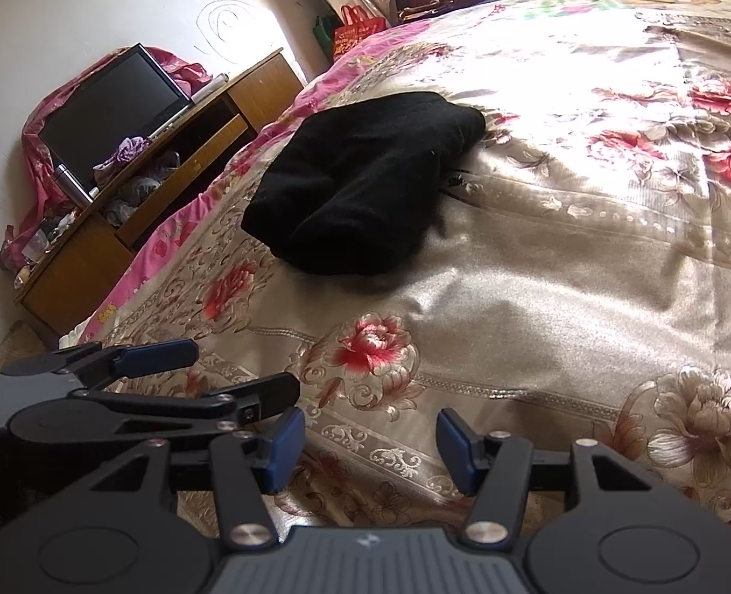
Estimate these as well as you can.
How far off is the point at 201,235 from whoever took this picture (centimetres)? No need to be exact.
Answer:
64 cm
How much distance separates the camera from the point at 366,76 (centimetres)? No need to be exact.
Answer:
85 cm
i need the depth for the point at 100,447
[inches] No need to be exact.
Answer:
4 in
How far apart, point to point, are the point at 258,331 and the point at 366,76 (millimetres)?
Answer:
747 mm
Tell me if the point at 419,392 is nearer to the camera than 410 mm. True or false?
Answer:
true
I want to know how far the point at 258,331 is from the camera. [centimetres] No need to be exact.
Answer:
36 cm
